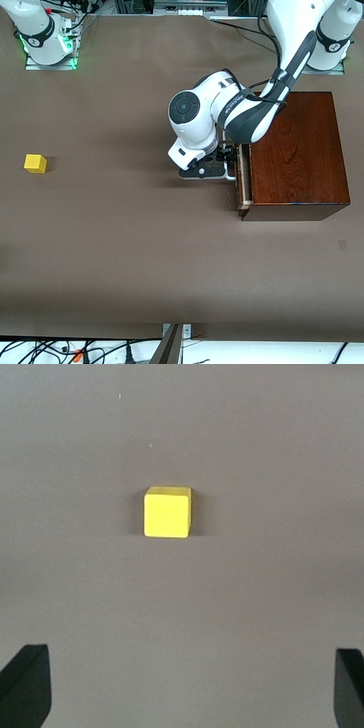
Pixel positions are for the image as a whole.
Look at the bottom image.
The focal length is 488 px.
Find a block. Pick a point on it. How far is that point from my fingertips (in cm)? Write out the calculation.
Where the fingertips would meet: at (197, 660), depth ≈ 16.4 cm
Block: at (167, 512), depth ≈ 54.5 cm
Forward = object depth − fingertip depth = 54.5 − 16.4 = 38.1 cm
Right of the fingertips ≈ -5.8 cm
Down from the fingertips ≈ -2.8 cm
Distance = √(forward² + right² + down²) = √(38.1² + (-5.8)² + (-2.8)²) = 38.6 cm
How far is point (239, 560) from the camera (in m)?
0.606
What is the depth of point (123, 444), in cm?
57.8
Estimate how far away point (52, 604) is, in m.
0.616
